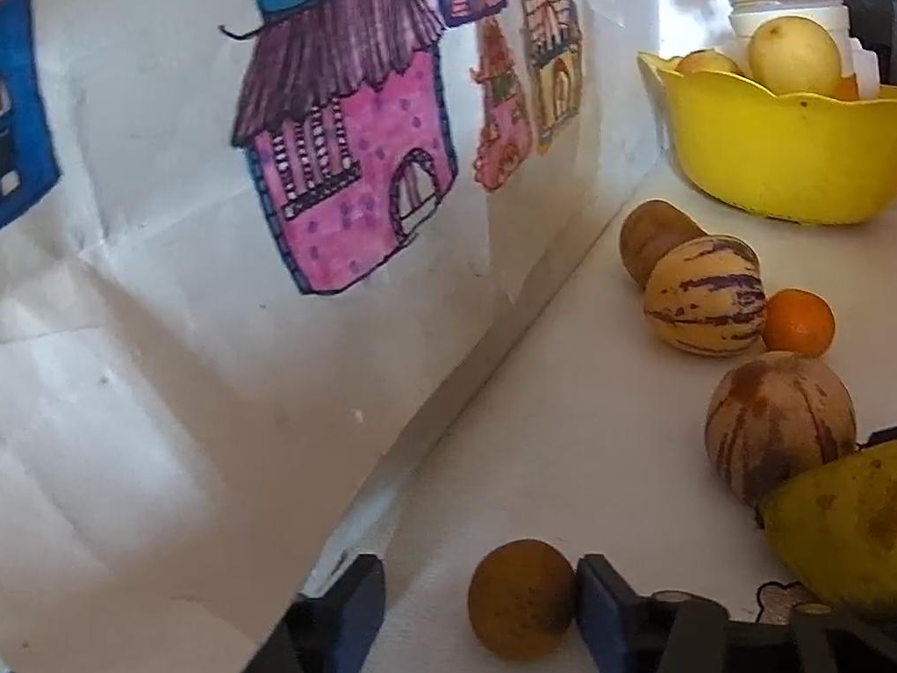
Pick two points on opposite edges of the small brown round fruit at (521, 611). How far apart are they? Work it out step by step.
True size ≈ 2.9 cm
Opposite edges: (521, 539), (521, 662)
Size in pixels = 662 − 539 = 123 px
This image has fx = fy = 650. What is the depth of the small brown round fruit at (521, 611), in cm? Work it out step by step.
Distance from the camera = focal length × true size ÷ size in pixels = 650 × 2.9 ÷ 123 = 15.3 cm
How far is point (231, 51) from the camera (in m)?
0.106
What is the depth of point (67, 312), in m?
0.090
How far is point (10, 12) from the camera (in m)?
0.065
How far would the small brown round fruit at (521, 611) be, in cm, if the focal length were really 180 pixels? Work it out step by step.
Distance from the camera = focal length × true size ÷ size in pixels = 180 × 2.9 ÷ 123 = 4.2 cm
